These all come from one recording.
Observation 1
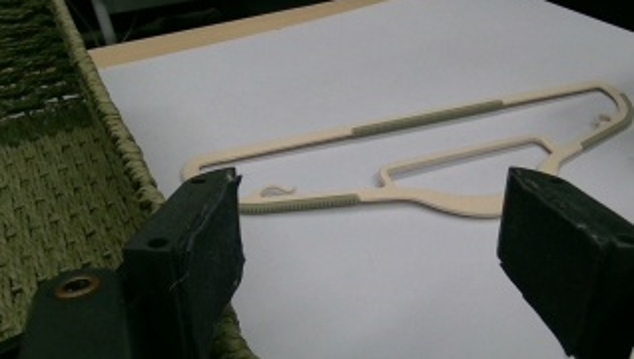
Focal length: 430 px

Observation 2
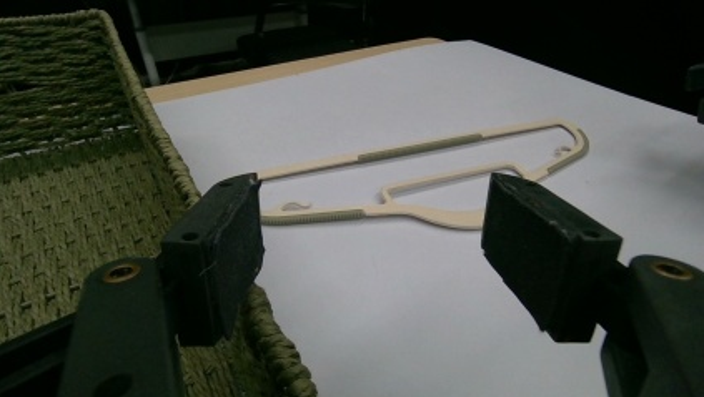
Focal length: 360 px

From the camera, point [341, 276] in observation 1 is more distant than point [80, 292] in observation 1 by 18.4 cm.
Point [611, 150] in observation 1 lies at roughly 35.4 cm from the camera.
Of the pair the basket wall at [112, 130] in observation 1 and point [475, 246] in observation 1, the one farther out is point [475, 246] in observation 1.
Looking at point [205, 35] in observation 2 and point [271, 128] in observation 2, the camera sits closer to point [271, 128] in observation 2.
